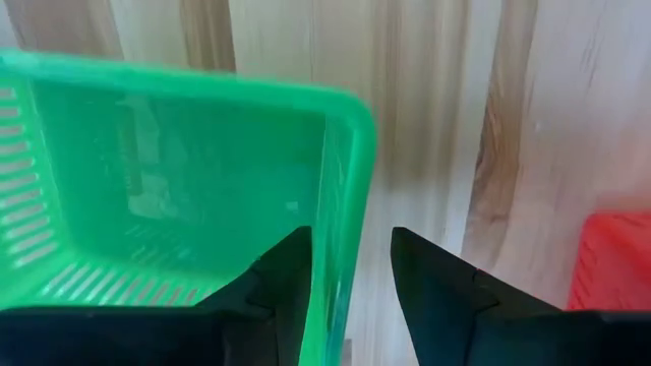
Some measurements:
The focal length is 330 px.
Question: Sideways distance, fingertips to the green basket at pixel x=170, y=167 in centimetres? Roughly is fine.
Answer: left 8

Question: What's the distance to the green basket from the camera position in centimetres? Roughly is fine. Just the number.
Answer: 14

